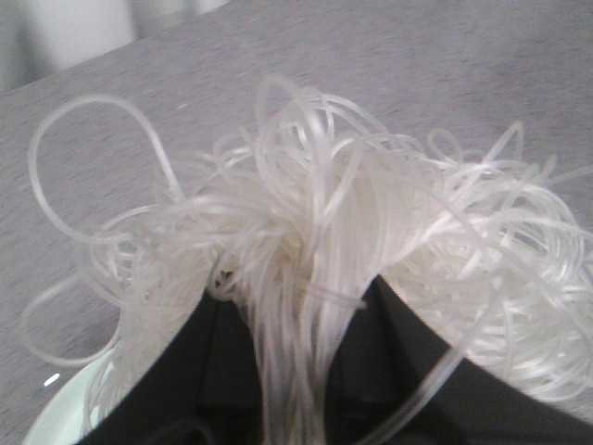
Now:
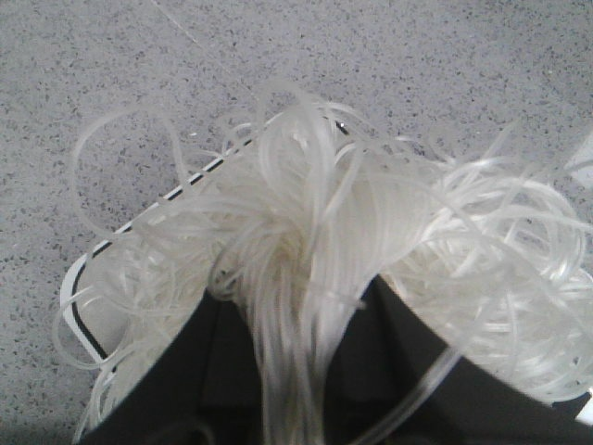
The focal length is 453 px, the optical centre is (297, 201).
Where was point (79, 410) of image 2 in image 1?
hidden
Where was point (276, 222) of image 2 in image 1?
moved
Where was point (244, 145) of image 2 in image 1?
hidden
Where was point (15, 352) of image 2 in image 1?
hidden
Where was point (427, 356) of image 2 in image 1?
on the gripper
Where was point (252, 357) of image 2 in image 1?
on the gripper
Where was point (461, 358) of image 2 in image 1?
on the gripper
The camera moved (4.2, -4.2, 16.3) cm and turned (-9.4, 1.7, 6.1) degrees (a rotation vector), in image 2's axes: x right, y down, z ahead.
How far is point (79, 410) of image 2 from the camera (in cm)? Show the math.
Same point in image 1: hidden, so can't triangulate
Depth by eye ≈ 19.0 cm
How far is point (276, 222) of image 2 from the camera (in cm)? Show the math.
Same point in image 1: it moved, so can't triangulate
Depth by eye ≈ 11.6 cm
